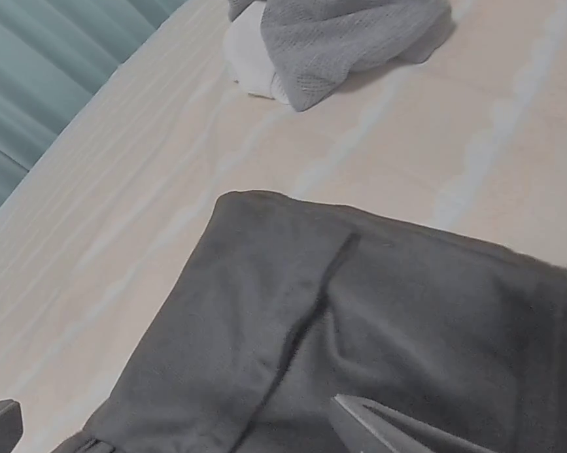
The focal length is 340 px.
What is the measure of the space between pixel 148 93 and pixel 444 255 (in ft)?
1.70

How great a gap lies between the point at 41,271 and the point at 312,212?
372 mm

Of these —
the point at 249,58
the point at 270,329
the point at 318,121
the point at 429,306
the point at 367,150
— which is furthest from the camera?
the point at 249,58

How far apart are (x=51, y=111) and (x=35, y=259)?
1.01 m

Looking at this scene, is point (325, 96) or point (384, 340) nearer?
point (384, 340)

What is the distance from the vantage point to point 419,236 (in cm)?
14.3

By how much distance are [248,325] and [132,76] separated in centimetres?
71.7

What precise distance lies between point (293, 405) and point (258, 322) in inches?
1.72

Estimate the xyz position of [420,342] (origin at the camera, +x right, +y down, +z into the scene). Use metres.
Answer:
(0.051, 0.041, 0.123)

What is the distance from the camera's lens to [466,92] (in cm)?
18.3

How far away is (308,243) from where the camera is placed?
166 millimetres

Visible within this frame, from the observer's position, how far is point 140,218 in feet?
0.94

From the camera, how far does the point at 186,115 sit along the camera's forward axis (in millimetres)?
355

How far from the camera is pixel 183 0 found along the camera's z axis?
3.725 feet

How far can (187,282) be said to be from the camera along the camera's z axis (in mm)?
187

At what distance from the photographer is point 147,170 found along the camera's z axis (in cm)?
33.2

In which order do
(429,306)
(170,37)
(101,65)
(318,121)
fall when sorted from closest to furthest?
(429,306)
(318,121)
(170,37)
(101,65)

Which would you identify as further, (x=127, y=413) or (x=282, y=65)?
(x=282, y=65)

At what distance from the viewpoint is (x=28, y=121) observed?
3.432 feet

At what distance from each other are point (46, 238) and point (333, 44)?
0.45 m

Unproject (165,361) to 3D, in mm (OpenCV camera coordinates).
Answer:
(-61, 74, 167)

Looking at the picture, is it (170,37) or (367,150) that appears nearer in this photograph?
(367,150)

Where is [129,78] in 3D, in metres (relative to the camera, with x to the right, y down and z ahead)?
(-0.341, -0.355, 0.699)
